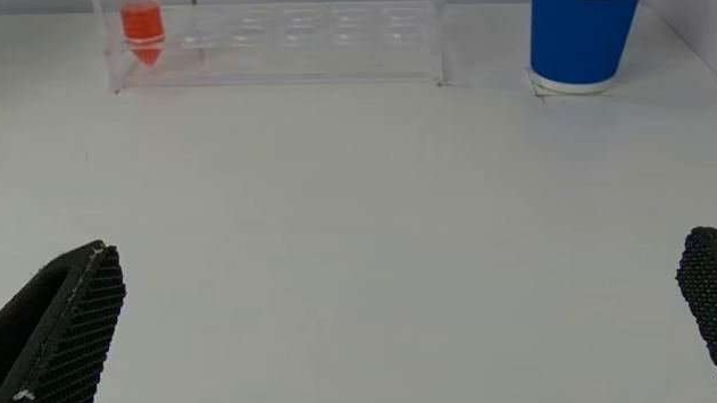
Input: depth of the rack @ 271,11
Output: 60.1 centimeters
Input: If I'm looking through this camera, how far away is the surface at 252,67?
Output: 54.9 centimeters
Input: Is the surface at 238,38 further away from the camera than the surface at 317,346? (yes/no)
Output: yes
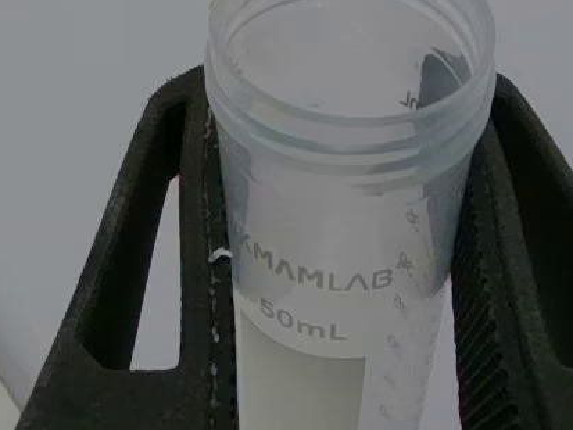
Input: depth of the surface at 210,174
Output: 15.7 centimeters
Input: If I'm looking through this camera, how far away is the surface at 197,49?
Output: 36.6 centimeters
Input: Is the surface at 122,407 further away from the camera than the surface at 56,290? (yes/no)
Output: no
